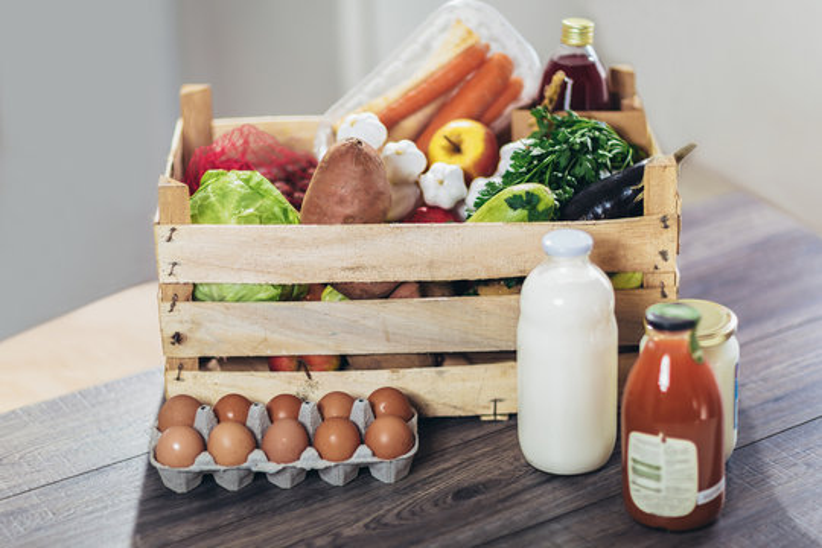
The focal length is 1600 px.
Report the depth value at the glass jar with red sauce at (673, 428). [centimetres]
133 centimeters
Need depth of the egg carton from the camera. [centimetres]
144 centimeters
Please report the distance between the lens and the potato at (350, 200). [centimetres]
152 centimeters
Measure the wooden crate at (373, 264) to the fresh herbs at (563, 157), straight line. [centimetres]
23 centimeters
In this image, is the fresh herbs over 71 centimeters away from the camera?
yes
How far is it from the egg carton at (289, 469) over to the glass jar with red sauce at (673, 428)? [centimetres]
35 centimeters
Tell me the distance from the viewpoint to the wooden crate. [centimetres]
150 centimeters
